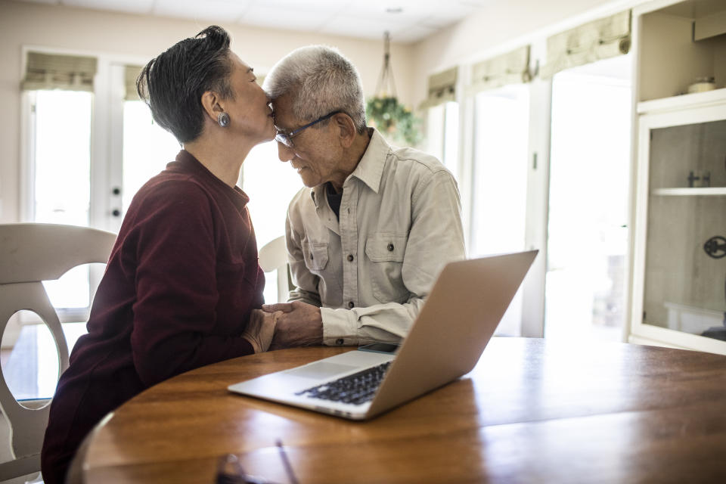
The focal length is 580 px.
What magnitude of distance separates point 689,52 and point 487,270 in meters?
2.99

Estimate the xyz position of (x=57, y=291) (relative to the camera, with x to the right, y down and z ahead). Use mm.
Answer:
(-2650, 430, 5016)

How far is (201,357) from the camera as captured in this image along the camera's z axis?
108cm

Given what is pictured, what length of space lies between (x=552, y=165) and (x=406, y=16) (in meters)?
1.95

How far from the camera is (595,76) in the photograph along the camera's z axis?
148 inches

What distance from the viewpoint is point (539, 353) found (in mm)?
1190

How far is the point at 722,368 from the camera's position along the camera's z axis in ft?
3.56

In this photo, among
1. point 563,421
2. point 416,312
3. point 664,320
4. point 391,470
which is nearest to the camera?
point 391,470

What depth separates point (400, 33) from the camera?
18.2 ft

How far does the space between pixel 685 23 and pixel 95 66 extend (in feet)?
14.5

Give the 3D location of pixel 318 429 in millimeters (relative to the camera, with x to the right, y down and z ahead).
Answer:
(-56, 235, 723)

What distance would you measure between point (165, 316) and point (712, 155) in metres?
2.71

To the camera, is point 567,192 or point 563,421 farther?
point 567,192

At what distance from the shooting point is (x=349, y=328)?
128cm

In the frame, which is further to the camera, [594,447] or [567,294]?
[567,294]

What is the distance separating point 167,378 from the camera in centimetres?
105

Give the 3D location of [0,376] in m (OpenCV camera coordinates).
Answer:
(-0.82, 0.31, 1.31)

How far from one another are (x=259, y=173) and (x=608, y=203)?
317 centimetres

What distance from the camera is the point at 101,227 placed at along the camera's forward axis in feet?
16.5

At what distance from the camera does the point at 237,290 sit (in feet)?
4.10

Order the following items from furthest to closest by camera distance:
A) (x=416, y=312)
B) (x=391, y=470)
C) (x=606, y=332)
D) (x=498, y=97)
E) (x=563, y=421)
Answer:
(x=498, y=97) → (x=606, y=332) → (x=416, y=312) → (x=563, y=421) → (x=391, y=470)

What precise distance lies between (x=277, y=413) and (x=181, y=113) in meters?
0.77

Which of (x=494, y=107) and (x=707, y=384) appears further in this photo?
(x=494, y=107)
